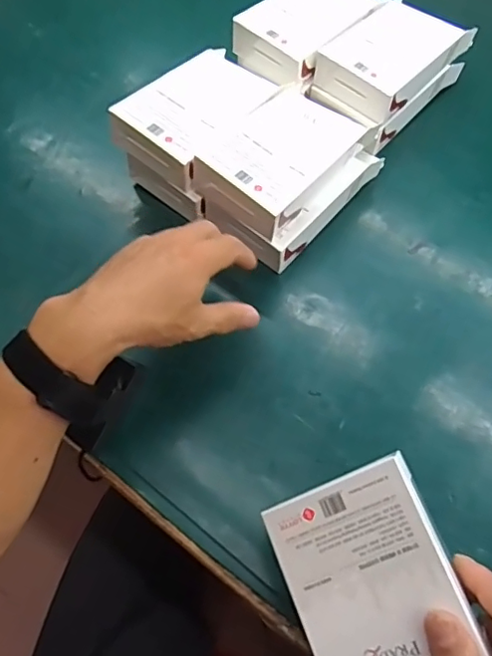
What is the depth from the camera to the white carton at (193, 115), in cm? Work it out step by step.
Opposite edges: (224, 49), (131, 154)
Actual span across the line of sight ~ 13.7 cm
Apparent span = sqrt((224 - 131)**2 + (154 - 49)**2) = 140 px
Focal length ~ 560 px
Depth = focal length * actual span / apparent span = 560 * 13.7 / 140 = 54.8 cm
